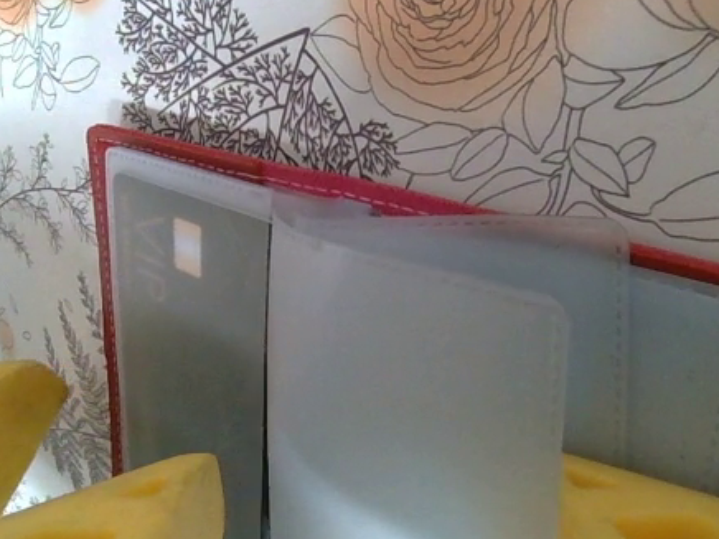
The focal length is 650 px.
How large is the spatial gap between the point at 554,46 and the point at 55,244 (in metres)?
0.160

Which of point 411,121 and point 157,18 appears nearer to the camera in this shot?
point 411,121

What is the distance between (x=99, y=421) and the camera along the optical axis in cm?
19.6

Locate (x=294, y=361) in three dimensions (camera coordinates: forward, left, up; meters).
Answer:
(0.103, 0.010, -0.015)

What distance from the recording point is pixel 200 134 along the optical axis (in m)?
0.135

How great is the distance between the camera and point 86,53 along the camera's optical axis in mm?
157

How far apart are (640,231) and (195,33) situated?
9.4 centimetres

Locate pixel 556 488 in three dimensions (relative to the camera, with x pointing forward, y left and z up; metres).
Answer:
(0.077, -0.023, -0.026)

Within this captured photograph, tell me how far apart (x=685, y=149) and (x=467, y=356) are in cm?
3.6

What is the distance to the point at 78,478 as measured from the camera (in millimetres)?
217

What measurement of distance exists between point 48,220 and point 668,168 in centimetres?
17.2

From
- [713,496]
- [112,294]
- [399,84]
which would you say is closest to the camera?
[713,496]

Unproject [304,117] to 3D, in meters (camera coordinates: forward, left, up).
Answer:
(0.115, 0.010, 0.027)

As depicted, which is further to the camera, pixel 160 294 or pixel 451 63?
pixel 160 294

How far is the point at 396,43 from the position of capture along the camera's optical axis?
9.8 centimetres

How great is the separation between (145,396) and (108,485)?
80 millimetres

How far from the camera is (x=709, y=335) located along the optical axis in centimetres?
7.8

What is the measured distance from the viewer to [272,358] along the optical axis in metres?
0.114

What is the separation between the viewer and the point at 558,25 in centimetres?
8.2

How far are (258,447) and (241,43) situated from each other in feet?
0.261

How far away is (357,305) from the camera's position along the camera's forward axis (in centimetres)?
9.1

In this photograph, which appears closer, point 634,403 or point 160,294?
point 634,403

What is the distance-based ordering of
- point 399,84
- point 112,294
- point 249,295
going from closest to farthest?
point 399,84 → point 249,295 → point 112,294
